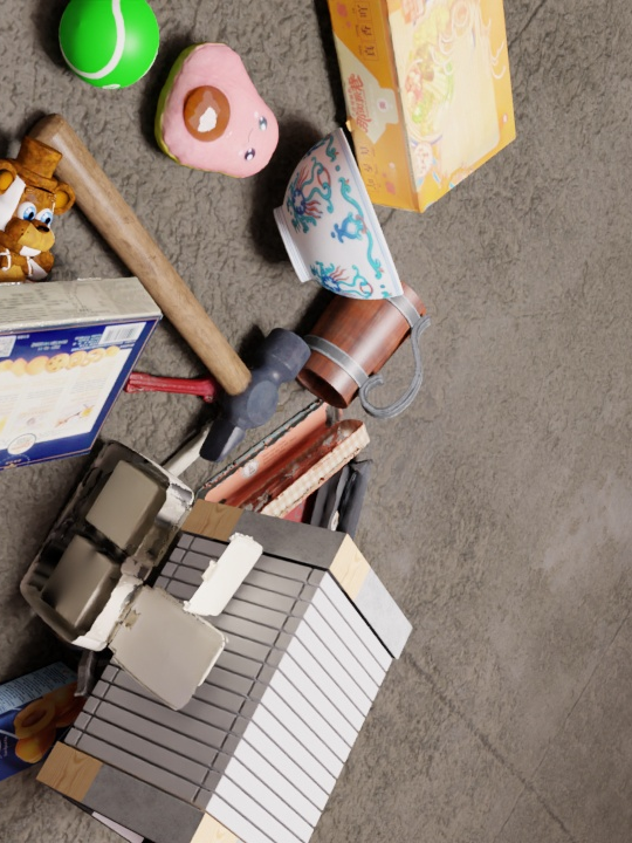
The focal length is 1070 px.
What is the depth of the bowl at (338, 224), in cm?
88.3
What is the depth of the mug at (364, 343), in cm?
95.7
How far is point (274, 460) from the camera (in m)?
0.949
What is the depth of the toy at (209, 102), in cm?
79.9
